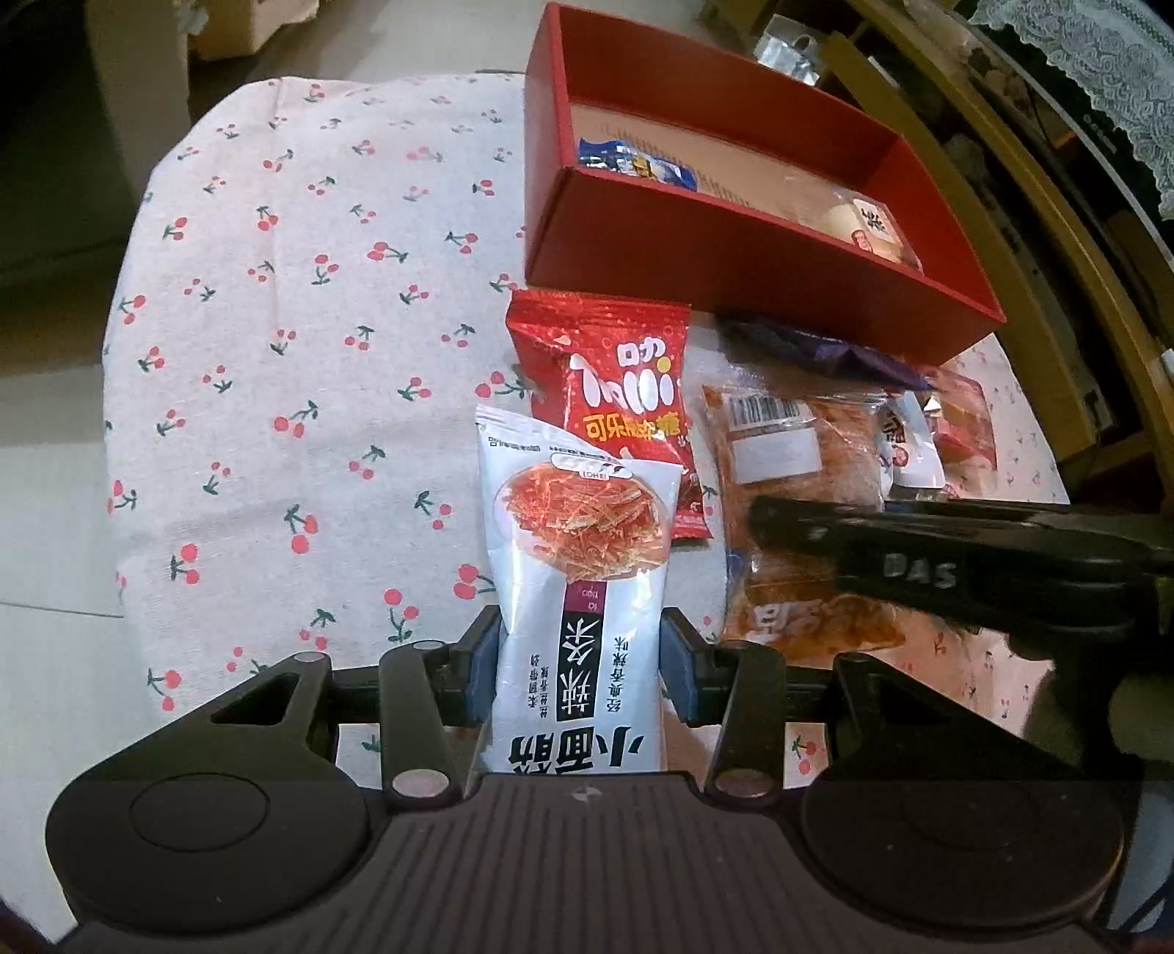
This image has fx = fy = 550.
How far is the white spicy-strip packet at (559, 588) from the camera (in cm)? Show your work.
True size: about 4.5 cm
Endpoints: (497, 590), (663, 587)
Size in pixels = sqrt((663 - 497)^2 + (590 - 587)^2) = 166 px
Depth = focal length * true size / size in pixels = 550 * 4.5 / 166 = 14.9 cm
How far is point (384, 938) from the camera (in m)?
0.04
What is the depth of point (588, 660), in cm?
13.7
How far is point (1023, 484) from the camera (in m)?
0.32
